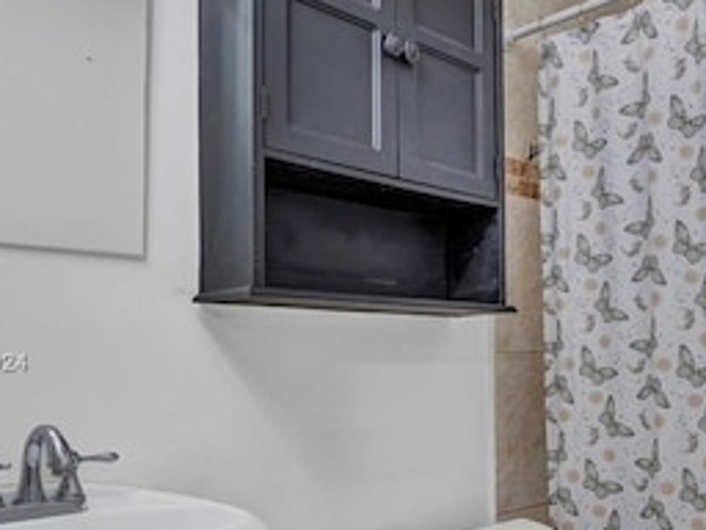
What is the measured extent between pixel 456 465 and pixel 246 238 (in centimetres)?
79

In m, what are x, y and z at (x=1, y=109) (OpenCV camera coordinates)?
(-0.50, -0.22, 1.36)

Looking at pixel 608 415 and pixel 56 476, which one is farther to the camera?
pixel 608 415

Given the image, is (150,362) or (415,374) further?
(415,374)

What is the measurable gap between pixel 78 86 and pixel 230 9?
0.93 ft

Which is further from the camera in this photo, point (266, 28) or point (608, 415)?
point (608, 415)

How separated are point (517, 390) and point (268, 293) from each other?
2.75ft

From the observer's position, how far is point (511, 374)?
74.7 inches

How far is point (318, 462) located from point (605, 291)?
0.78 meters

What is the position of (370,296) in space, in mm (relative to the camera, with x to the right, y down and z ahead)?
(49, 69, 1541)

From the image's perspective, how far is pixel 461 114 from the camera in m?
1.66

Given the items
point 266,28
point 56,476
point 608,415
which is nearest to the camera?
point 56,476

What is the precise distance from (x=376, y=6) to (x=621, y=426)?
105 centimetres

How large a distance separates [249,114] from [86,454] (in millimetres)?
622

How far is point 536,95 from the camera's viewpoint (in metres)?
2.04

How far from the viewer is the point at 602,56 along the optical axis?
1.79 metres

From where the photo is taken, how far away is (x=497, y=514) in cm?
182

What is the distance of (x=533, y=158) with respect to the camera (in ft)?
6.55

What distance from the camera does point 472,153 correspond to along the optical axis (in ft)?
5.46

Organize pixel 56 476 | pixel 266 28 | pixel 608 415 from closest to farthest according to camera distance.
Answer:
pixel 56 476 → pixel 266 28 → pixel 608 415

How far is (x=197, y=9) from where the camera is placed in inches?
61.8

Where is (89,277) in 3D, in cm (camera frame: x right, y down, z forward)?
(-41, 3, 139)

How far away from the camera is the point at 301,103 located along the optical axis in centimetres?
144
